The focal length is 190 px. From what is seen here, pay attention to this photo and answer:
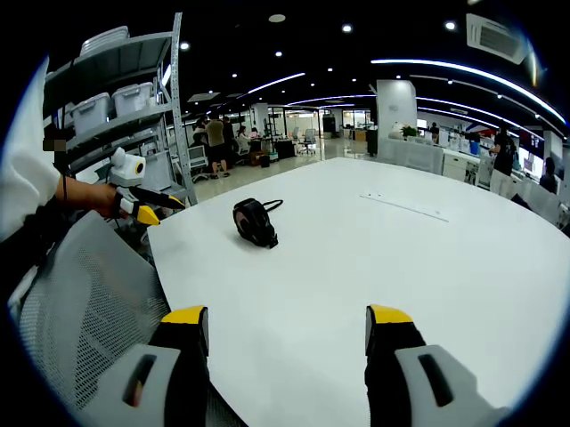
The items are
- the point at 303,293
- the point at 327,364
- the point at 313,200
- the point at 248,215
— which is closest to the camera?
the point at 327,364

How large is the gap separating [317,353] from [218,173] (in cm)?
455.2

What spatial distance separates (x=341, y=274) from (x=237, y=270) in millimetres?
177

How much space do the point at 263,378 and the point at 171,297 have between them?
20.6cm

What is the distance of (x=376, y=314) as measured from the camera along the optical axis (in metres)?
0.122

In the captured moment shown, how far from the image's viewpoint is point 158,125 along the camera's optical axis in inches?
44.64

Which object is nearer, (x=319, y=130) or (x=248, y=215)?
(x=248, y=215)

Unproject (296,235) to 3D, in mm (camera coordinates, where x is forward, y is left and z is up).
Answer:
(399, -17, -32)

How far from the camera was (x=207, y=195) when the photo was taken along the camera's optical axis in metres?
3.043

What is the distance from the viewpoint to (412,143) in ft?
2.913

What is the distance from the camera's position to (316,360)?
16.4cm

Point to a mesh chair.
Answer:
(81, 294)

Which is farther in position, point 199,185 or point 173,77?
point 199,185

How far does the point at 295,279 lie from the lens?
0.935ft

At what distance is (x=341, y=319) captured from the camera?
0.690 ft

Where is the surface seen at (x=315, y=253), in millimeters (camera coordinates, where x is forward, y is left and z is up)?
(337, -50, -62)

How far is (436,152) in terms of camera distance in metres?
0.777

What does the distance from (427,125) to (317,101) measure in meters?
3.917
